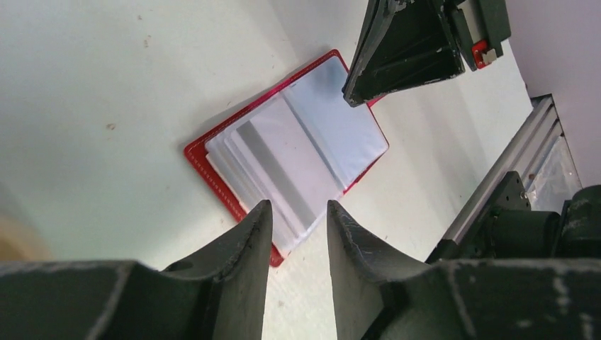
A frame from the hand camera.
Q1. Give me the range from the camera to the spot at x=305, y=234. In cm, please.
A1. 21.7 cm

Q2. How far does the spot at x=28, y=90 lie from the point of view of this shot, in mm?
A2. 156 mm

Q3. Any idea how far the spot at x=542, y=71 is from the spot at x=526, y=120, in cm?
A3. 10.1 cm

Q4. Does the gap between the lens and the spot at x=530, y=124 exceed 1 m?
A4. no

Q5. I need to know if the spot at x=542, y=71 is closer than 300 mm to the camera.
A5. no

